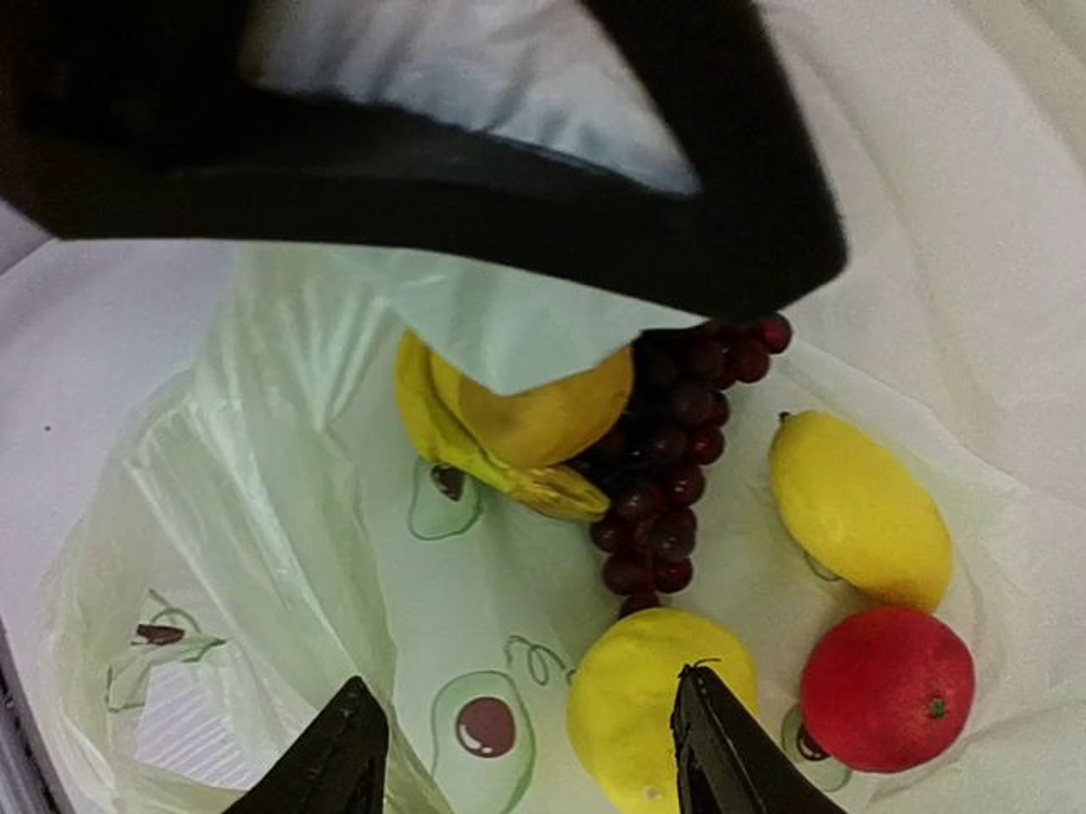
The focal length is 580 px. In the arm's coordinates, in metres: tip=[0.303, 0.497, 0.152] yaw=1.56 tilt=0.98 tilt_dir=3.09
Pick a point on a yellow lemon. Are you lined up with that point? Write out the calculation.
Yellow lemon: at (630, 699)
Going straight down, the gripper lands at: (511, 709)
Error right in the image ≈ 0.037 m
Error up in the image ≈ 0.001 m
Image right, in the arm's axes = (cos(yaw), sin(yaw)) = (cos(1.56), sin(1.56)) = (0.011, 1.000)
Image up, in the arm's axes = (-sin(yaw), cos(yaw)) = (-1.000, 0.011)
Move = error right × image right + error up × image up = 0.037 × (0.011, 1.000) + 0.001 × (-1.000, 0.011) = (-0.001, 0.037) m
Target = tip + move = (0.303, 0.497) + (-0.001, 0.037) = (0.302, 0.534) m
Length of the move = √((-0.001)² + 0.037²) = 0.037 m
Lined up (within 0.02 m)? 0.037 ≥ 0.02, so no
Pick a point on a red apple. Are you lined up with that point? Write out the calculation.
Red apple: at (888, 687)
Going straight down, the gripper lands at: (511, 709)
Error right in the image ≈ 0.146 m
Error up in the image ≈ -0.009 m (measured in the arm's xy plane; from this camera angle, the point appears above the landing spot)
Image right, in the arm's axes = (cos(yaw), sin(yaw)) = (cos(1.56), sin(1.56)) = (0.011, 1.000)
Image up, in the arm's axes = (-sin(yaw), cos(yaw)) = (-1.000, 0.011)
Move = error right × image right + error up × image up = 0.146 × (0.011, 1.000) + (-0.009) × (-1.000, 0.011) = (0.011, 0.146) m
Target = tip + move = (0.303, 0.497) + (0.011, 0.146) = (0.314, 0.643) m
Length of the move = √(0.011² + 0.146²) = 0.146 m
Lined up (within 0.02 m)? 0.146 ≥ 0.02, so no
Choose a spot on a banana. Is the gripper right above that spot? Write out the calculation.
Banana: at (443, 433)
Going straight down, the gripper lands at: (511, 709)
Error right in the image ≈ -0.028 m
Error up in the image ≈ 0.106 m
Image right, in the arm's axes = (cos(yaw), sin(yaw)) = (cos(1.56), sin(1.56)) = (0.011, 1.000)
Image up, in the arm's axes = (-sin(yaw), cos(yaw)) = (-1.000, 0.011)
Move = error right × image right + error up × image up = -0.028 × (0.011, 1.000) + 0.106 × (-1.000, 0.011) = (-0.106, -0.027) m
Target = tip + move = (0.303, 0.497) + (-0.106, -0.027) = (0.197, 0.470) m
Length of the move = √((-0.106)² + (-0.027)²) = 0.109 m
Lined up (within 0.02 m)? 0.109 ≥ 0.02, so no
